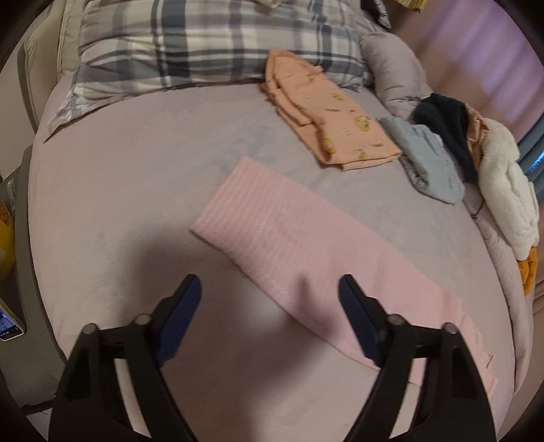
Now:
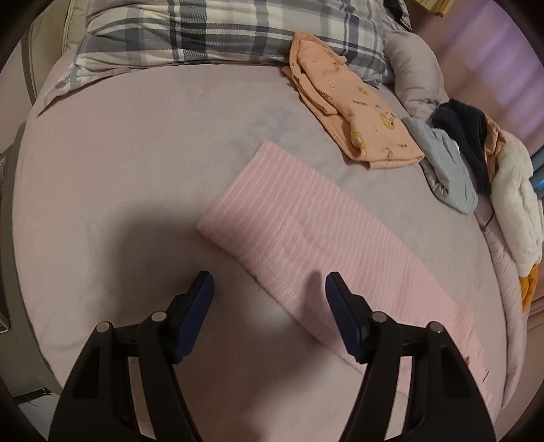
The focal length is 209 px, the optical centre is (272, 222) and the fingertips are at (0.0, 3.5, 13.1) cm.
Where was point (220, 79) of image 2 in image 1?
[204, 101]
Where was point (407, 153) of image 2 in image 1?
[383, 152]
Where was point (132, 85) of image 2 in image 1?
[126, 112]
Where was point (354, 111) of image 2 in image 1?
[325, 119]
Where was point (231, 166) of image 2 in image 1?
[214, 180]
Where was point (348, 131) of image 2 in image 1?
[320, 138]
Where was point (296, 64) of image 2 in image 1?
[272, 80]
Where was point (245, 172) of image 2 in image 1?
[226, 184]
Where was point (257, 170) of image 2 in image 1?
[236, 181]
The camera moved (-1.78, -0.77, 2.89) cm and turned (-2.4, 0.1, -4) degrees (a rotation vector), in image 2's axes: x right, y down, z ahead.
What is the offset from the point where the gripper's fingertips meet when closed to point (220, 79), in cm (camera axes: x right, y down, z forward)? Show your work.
Same point in image 1: (204, 101)
Lens distortion: too large to triangulate
Depth ≈ 19.6 cm
Right of the camera ≈ -6.0 cm
Down from the camera ≈ -16.6 cm
From the fingertips = (right, down, depth) − fingertips = (-6.0, -16.6, 19.6) − (0.0, 3.5, 13.1) = (-6.0, -20.1, 6.5) cm
Between the fingers? no
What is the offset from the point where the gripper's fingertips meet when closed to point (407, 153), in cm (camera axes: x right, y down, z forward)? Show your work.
Same point in image 1: (383, 152)
Lens distortion: too large to triangulate
Depth ≈ 24.6 cm
Right of the camera ≈ 19.7 cm
Down from the camera ≈ -10.0 cm
From the fingertips = (right, down, depth) − fingertips = (19.7, -10.0, 24.6) − (0.0, 3.5, 13.1) = (19.7, -13.5, 11.5) cm
Between the fingers? no
